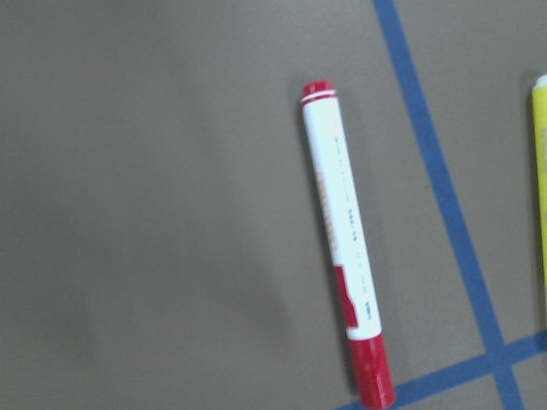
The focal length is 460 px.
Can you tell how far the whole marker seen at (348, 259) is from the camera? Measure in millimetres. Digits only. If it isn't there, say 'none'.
196

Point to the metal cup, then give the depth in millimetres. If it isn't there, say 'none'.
none

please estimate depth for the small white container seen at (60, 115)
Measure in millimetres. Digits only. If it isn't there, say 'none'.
none

